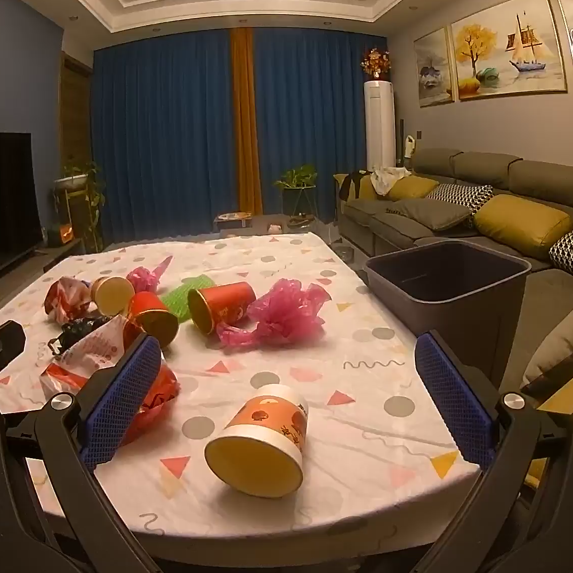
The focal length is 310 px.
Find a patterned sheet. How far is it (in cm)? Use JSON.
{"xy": [386, 475], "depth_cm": 19.9}
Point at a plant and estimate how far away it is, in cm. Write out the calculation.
Location: (302, 176)
Endpoints: (280, 178), (317, 174)
Span in pixels = √((317 − 280)² + (178 − 174)²) = 37 px
Physical span ≈ 21.1 cm
Distance = focal length × physical span ÷ span in pixels = 310 × 21.1 ÷ 37 = 176.8 cm
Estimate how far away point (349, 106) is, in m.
3.430
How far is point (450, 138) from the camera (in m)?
2.567
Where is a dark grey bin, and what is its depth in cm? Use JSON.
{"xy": [470, 297], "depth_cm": 34.9}
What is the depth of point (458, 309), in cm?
35.2
